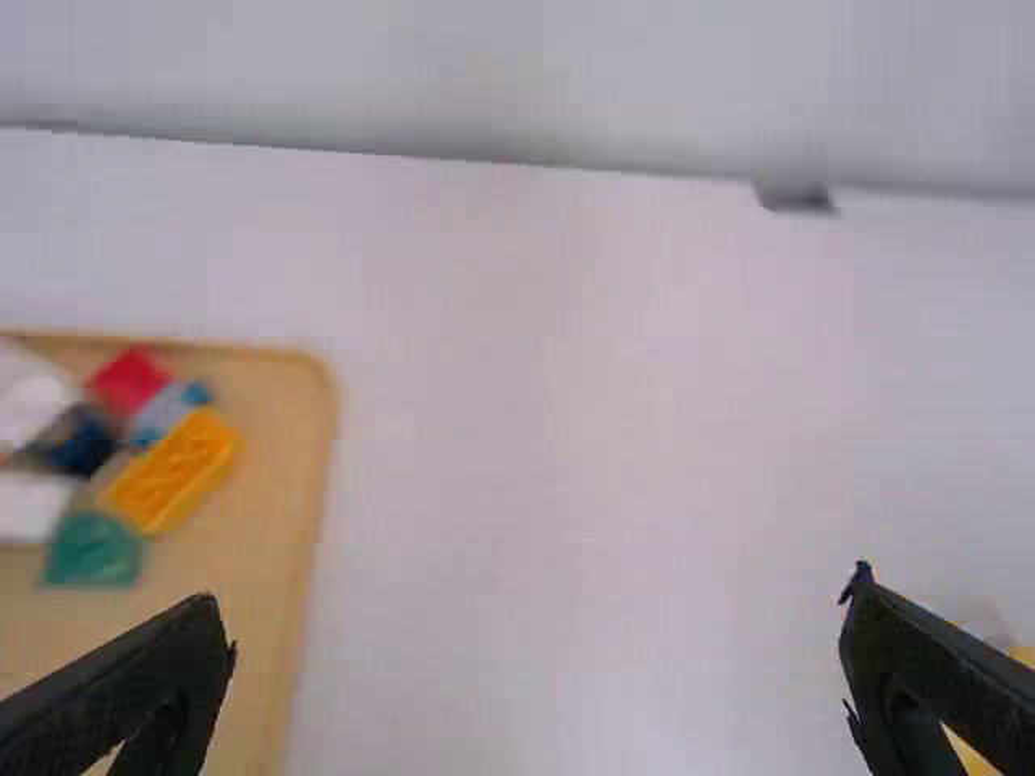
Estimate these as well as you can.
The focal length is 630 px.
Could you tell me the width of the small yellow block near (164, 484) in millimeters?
37

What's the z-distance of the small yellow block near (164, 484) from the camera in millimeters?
320

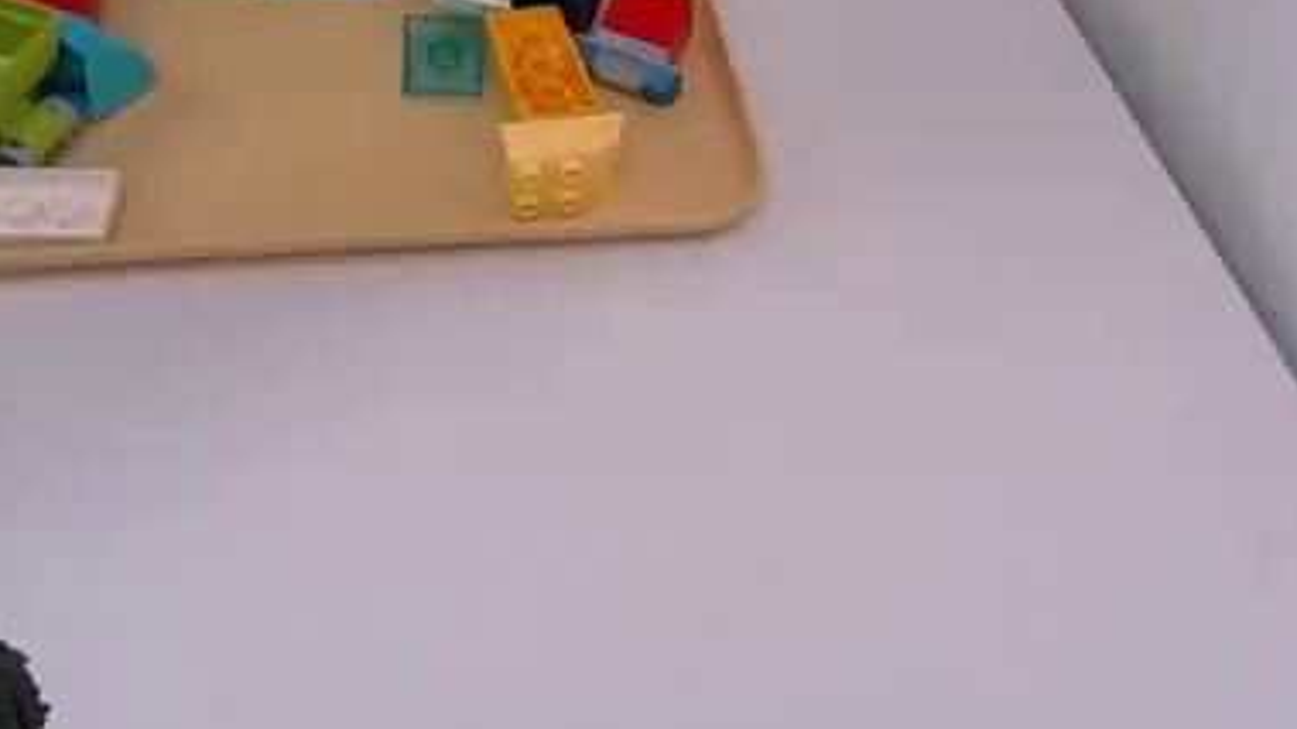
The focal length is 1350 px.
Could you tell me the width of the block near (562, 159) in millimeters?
41

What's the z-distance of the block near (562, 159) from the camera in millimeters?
500

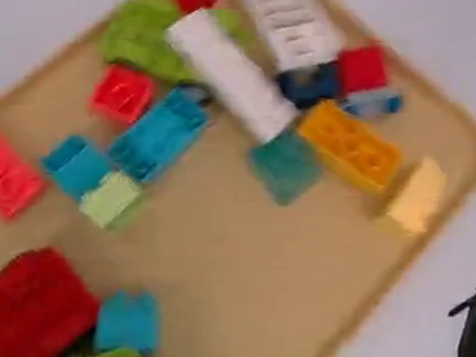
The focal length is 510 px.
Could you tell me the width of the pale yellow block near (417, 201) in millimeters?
26

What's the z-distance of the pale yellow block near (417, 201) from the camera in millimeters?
305

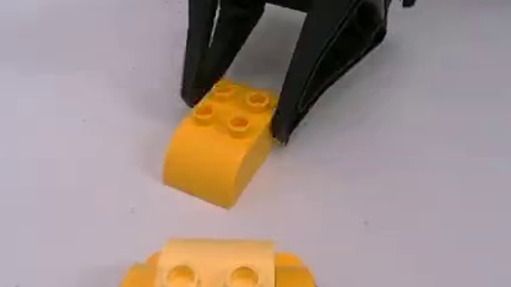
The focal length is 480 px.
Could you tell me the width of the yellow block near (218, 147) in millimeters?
37

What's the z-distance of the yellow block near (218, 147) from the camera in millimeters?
186

